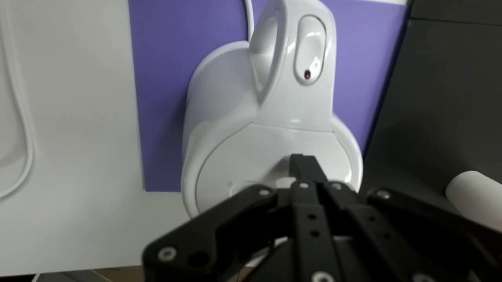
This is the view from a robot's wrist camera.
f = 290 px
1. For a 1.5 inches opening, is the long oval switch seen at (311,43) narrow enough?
yep
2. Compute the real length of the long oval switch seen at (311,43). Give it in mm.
38 millimetres
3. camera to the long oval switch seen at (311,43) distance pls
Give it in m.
0.156 metres
